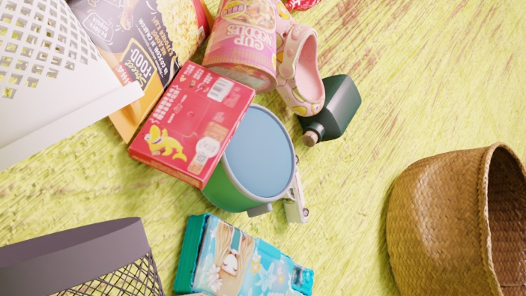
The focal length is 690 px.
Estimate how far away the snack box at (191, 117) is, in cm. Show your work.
Endpoints: (217, 73), (163, 172)
True size ~ 12.4 cm
Size in the image = sqrt((217 - 163)**2 + (172 - 73)**2) = 113 px
Depth = focal length * true size / size in the image = 690 * 12.4 / 113 = 75.7 cm
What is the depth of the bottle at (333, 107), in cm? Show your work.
Endpoints: (351, 78), (306, 145)
True size ~ 11.8 cm
Size in the image = sqrt((351 - 306)**2 + (145 - 78)**2) = 81 px
Depth = focal length * true size / size in the image = 690 * 11.8 / 81 = 100.5 cm
